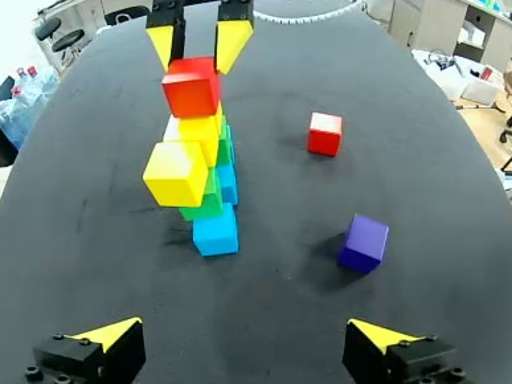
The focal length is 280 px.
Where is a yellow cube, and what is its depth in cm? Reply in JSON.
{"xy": [175, 170], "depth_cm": 15.9}
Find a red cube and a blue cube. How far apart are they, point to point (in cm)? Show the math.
Red cube: pixel (326, 126), depth: about 24.7 cm
Blue cube: pixel (213, 235), depth: about 20.3 cm
Offset across the image: about 14.2 cm
Depth offset = 24.7 - 20.3 = 4.4 cm
Straight-line distance = sqrt(offset across the image^2 + depth offset^2) = sqrt(14.2^2 + 4.4^2) = 14.9 cm
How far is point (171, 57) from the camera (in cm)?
16.3
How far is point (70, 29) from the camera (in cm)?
213.8
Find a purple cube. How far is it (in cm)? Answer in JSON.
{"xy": [364, 248], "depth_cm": 18.7}
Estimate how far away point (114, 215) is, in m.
0.258
